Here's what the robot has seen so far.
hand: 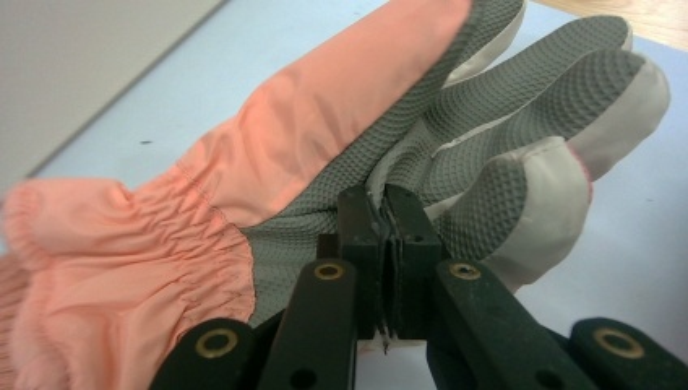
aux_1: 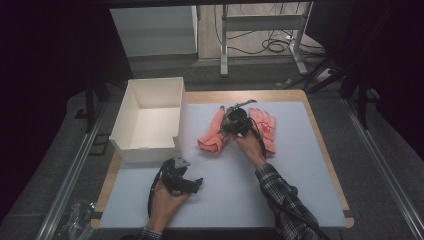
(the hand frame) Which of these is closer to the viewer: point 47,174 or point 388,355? Point 388,355.
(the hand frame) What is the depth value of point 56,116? ~16.9 cm.
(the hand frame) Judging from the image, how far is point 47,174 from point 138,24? ~9.7 cm.
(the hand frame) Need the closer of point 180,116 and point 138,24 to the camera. Point 180,116.
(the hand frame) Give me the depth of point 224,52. ~18.8 cm.
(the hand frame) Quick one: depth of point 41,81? ~17.7 cm.
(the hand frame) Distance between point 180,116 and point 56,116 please ~5.9 cm.
